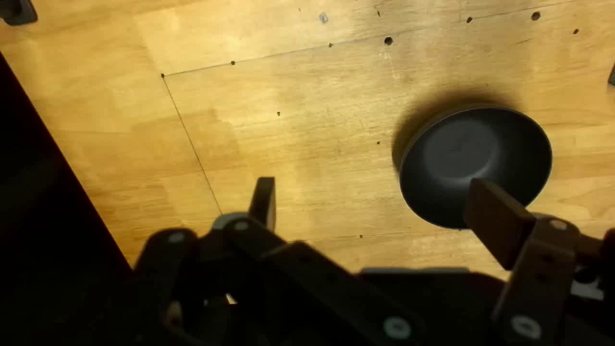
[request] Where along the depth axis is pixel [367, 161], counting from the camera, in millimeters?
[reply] 499 millimeters
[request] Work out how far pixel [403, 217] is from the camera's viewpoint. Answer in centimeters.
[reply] 53.2 centimeters
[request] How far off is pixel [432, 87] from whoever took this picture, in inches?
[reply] 17.5 inches
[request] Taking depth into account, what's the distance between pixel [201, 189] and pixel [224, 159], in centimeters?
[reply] 7.0 centimeters
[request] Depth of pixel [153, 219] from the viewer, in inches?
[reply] 23.3 inches
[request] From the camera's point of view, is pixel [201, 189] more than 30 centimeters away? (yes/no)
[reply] yes
